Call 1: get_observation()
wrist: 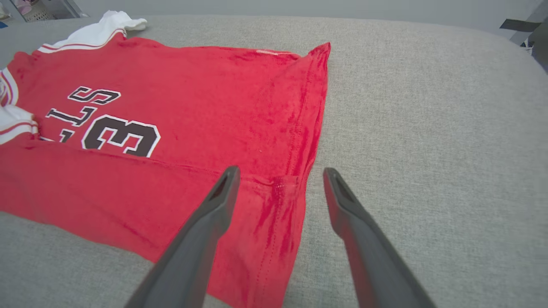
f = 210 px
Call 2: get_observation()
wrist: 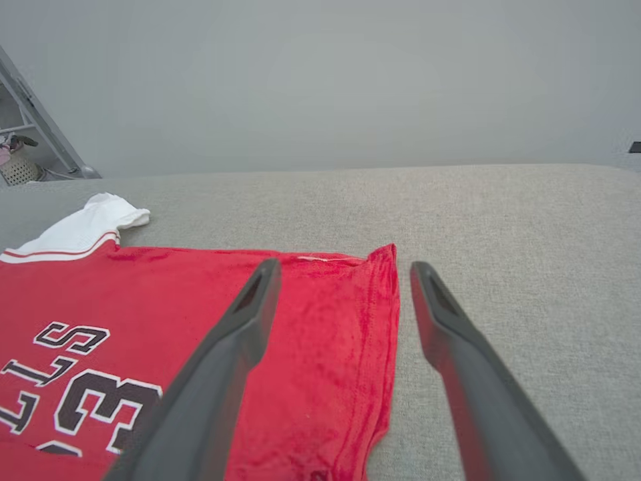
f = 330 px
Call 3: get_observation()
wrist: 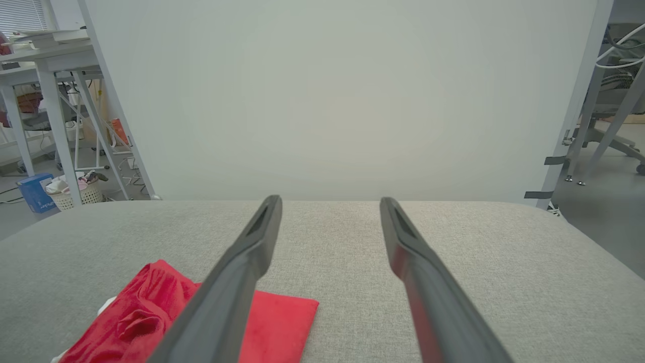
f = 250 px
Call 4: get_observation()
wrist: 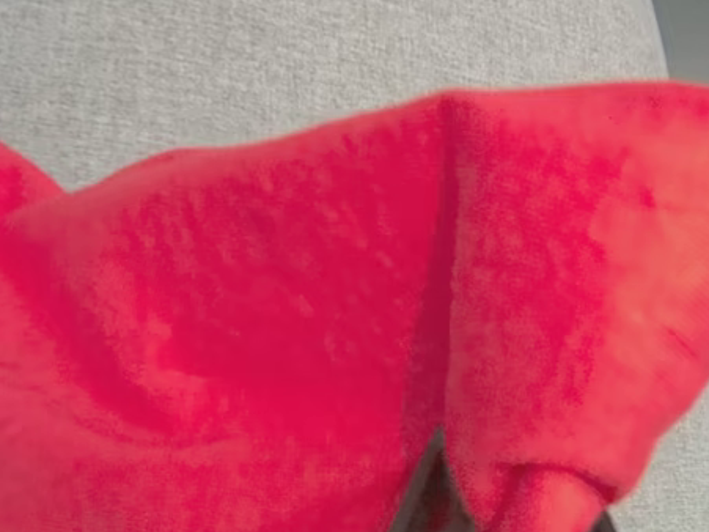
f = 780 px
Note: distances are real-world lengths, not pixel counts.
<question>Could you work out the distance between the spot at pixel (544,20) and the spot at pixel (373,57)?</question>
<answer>3.1 inches</answer>
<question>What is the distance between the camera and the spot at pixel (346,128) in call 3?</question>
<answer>25.0 inches</answer>
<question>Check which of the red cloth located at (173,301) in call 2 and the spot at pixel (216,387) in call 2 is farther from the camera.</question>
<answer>the red cloth located at (173,301) in call 2</answer>
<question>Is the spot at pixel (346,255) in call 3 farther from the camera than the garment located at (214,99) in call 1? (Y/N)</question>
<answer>Y</answer>
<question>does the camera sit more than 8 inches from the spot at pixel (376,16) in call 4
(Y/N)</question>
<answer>Y</answer>
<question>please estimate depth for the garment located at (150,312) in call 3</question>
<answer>8.6 inches</answer>
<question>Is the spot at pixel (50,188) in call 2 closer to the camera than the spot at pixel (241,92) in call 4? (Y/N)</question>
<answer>N</answer>
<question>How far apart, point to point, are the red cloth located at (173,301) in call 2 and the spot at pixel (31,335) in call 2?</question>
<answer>5.1 inches</answer>
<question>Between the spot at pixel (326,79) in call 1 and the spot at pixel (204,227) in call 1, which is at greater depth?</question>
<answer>the spot at pixel (326,79) in call 1</answer>
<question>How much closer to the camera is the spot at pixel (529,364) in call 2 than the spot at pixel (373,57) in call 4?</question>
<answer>2.2 inches</answer>
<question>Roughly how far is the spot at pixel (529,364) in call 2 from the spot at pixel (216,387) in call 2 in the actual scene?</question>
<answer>8.5 inches</answer>
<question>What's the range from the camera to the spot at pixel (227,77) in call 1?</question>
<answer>9.3 inches</answer>
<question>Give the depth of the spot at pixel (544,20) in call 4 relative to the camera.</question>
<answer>11.8 inches</answer>
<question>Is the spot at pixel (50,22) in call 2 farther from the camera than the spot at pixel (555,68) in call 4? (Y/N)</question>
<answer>Y</answer>
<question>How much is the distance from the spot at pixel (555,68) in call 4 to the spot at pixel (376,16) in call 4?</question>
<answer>2.8 inches</answer>
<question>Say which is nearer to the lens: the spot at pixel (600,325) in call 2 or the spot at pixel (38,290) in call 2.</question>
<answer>the spot at pixel (600,325) in call 2</answer>
